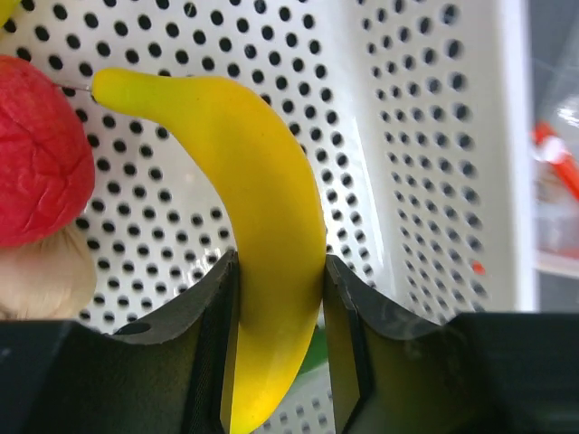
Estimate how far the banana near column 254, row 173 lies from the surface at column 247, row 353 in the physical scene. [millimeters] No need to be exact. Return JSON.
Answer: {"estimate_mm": 70}
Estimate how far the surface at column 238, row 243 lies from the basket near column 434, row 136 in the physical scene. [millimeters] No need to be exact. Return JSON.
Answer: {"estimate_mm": 96}
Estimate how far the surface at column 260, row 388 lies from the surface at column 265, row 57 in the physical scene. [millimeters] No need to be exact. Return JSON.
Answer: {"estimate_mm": 149}
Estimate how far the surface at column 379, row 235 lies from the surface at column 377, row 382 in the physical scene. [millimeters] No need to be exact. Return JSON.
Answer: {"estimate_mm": 155}
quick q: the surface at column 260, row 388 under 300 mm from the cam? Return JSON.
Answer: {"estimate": true}
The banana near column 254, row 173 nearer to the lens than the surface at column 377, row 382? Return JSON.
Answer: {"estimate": false}
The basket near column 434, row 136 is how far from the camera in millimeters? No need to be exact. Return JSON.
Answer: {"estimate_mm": 152}
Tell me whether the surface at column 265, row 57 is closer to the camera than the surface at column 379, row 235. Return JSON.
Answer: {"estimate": true}
